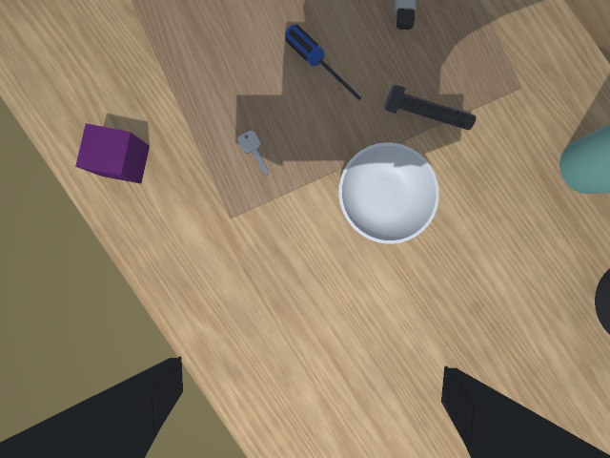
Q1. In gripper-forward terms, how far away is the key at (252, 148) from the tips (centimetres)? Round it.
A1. 24 centimetres

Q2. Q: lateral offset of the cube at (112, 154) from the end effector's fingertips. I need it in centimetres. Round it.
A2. 18 centimetres to the left

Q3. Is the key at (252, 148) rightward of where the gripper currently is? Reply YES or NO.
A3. NO

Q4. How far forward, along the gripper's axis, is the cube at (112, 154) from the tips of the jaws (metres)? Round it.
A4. 0.20 metres

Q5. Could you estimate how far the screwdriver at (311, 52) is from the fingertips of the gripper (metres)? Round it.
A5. 0.31 metres

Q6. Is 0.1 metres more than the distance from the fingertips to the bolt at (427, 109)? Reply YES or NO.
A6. NO

